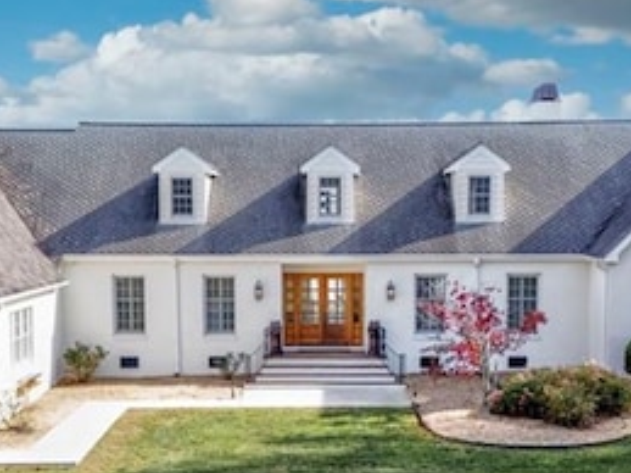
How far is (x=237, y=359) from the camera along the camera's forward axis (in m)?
23.3

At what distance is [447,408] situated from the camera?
19.1 meters

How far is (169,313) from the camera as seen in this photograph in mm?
24126

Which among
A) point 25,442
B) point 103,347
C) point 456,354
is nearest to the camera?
point 25,442

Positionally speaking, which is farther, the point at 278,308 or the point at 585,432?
the point at 278,308

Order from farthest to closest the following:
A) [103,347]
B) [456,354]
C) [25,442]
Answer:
[103,347], [456,354], [25,442]

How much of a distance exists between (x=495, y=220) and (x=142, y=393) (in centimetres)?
1059

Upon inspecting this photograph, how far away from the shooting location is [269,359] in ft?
77.4

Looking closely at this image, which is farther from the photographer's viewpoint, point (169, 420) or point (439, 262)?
point (439, 262)

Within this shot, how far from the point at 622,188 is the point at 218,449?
15.3m

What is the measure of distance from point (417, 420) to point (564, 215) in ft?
32.0

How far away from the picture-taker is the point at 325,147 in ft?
90.1

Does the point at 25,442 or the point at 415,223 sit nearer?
the point at 25,442

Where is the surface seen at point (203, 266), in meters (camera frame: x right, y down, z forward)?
(-2.97, 0.83, 24.18)

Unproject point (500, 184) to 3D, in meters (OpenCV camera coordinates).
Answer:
(5.05, -1.39, 25.38)

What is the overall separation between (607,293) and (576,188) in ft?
15.3

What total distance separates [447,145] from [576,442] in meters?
13.4

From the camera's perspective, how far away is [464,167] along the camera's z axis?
82.7 ft

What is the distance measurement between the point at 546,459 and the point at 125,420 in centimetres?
837

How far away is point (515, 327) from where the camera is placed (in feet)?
79.2

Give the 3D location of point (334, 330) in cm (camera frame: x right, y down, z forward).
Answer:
(53, 260, 2506)

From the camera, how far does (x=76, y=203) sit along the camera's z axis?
83.8 ft

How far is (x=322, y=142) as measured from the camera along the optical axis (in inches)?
1090
